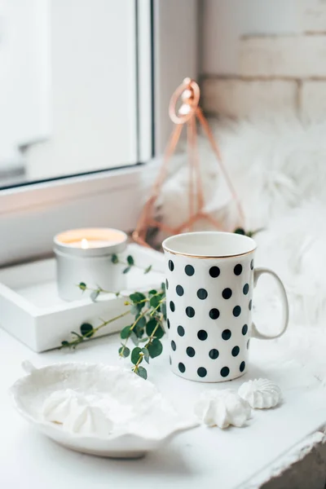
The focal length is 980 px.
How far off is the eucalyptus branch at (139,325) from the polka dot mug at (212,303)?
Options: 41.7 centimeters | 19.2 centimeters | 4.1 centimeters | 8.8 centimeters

8.8 centimeters

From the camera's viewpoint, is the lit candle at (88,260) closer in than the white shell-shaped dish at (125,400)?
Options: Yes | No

No

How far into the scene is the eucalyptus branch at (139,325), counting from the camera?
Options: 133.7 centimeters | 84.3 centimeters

84.3 centimeters

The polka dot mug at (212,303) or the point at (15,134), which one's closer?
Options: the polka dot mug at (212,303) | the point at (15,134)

the polka dot mug at (212,303)

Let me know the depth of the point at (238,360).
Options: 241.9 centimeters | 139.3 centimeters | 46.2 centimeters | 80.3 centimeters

80.3 centimeters

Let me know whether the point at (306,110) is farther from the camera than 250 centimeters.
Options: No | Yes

No

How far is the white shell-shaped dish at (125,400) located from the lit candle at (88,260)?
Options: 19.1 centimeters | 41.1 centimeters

19.1 centimeters

